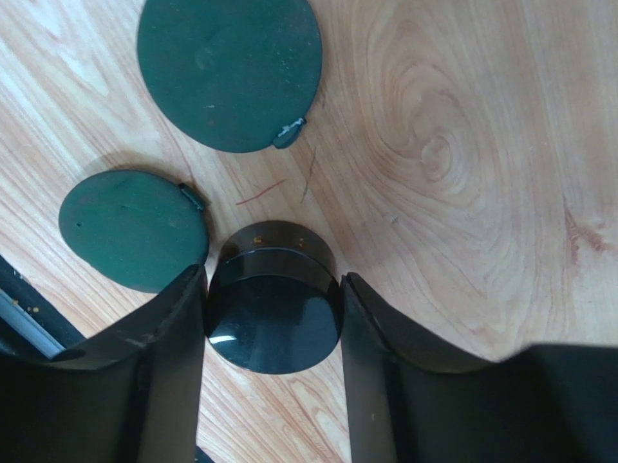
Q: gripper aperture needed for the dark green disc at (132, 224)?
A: 2.0in
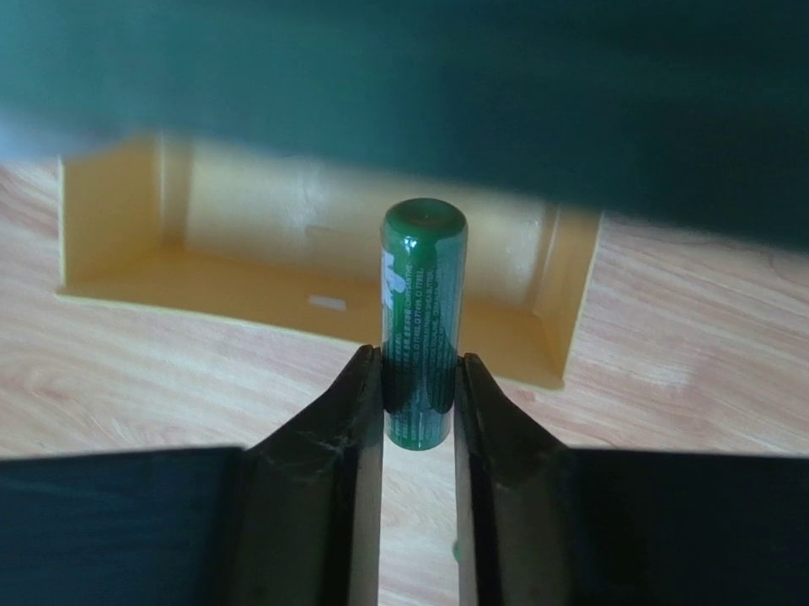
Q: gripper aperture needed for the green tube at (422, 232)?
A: 0.7in
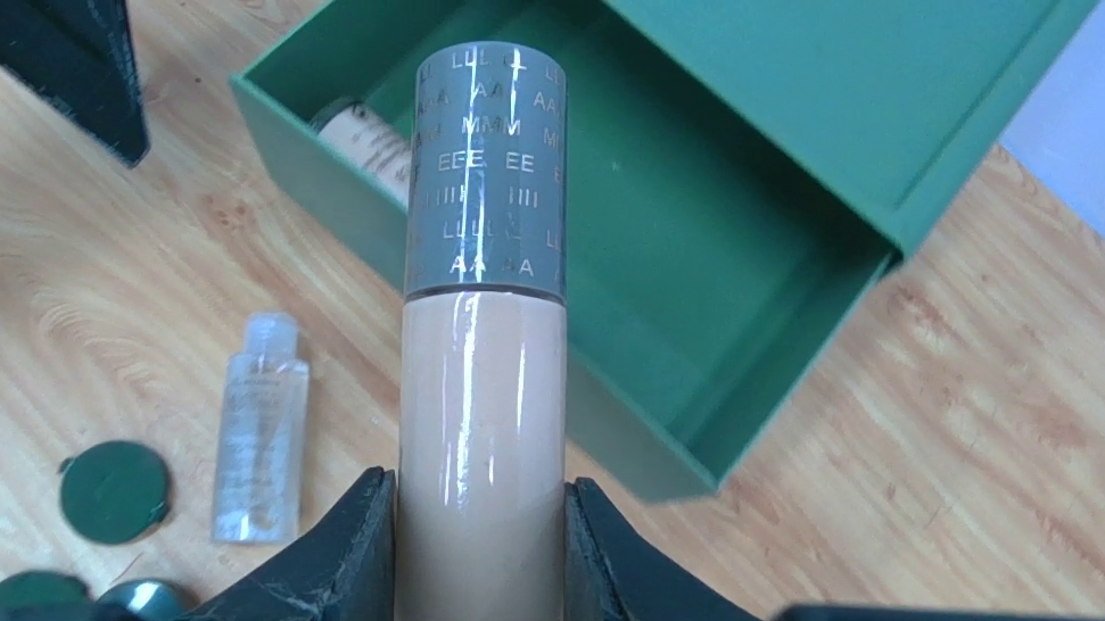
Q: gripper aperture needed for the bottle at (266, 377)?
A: 1.6in
